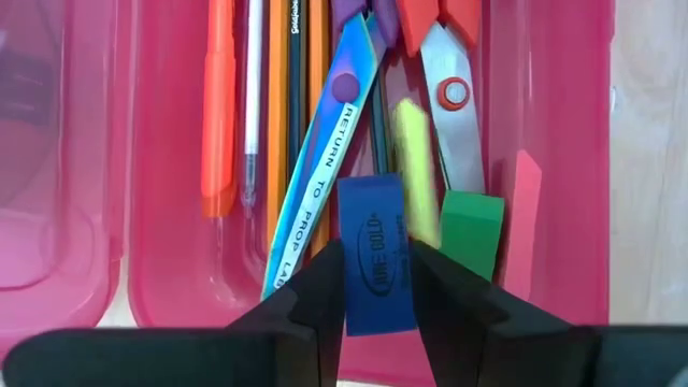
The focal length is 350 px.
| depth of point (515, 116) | 5.0 inches |
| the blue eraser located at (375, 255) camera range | 3.9 inches |
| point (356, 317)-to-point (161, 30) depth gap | 1.4 inches |
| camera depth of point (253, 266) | 5.4 inches |
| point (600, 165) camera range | 4.8 inches |
